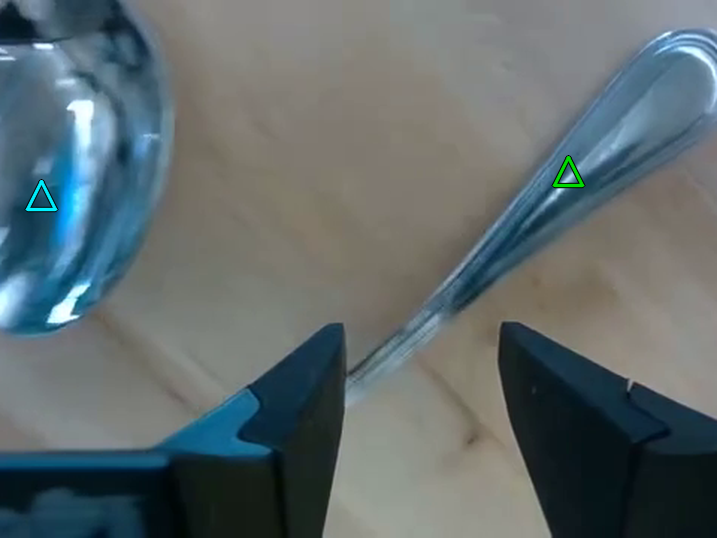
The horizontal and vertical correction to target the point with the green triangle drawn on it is 2.9 centimetres to the right and 3.8 centimetres up.
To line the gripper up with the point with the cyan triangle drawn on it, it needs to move 8.1 centimetres to the left.
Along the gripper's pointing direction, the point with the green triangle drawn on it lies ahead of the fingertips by 1.1 centimetres.
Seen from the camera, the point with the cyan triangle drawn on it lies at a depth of 9.8 centimetres.
